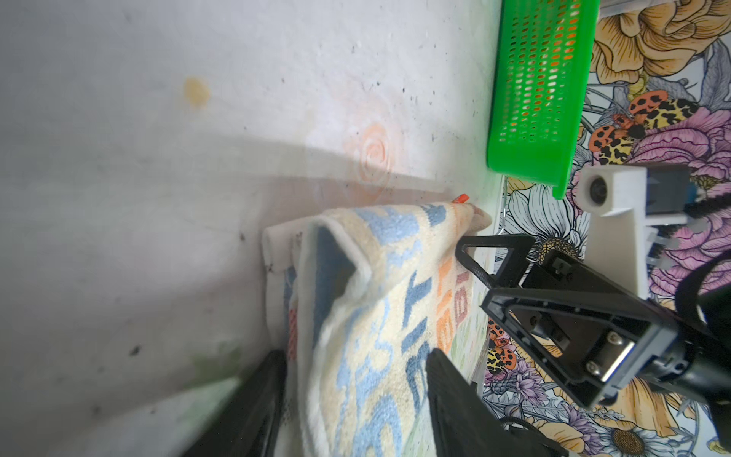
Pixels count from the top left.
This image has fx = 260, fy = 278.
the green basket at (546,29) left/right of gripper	Right.
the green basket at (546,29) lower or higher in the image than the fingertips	Higher.
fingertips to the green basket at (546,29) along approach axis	12.3 inches.
